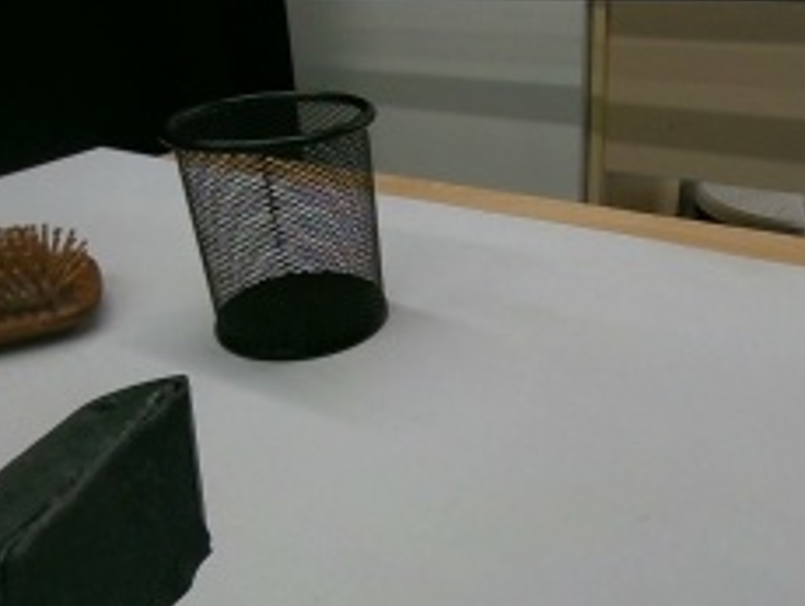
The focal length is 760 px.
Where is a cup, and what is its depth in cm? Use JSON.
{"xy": [271, 148], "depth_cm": 28.9}
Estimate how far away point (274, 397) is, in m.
0.311
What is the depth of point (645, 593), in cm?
21.3
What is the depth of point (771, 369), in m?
0.313
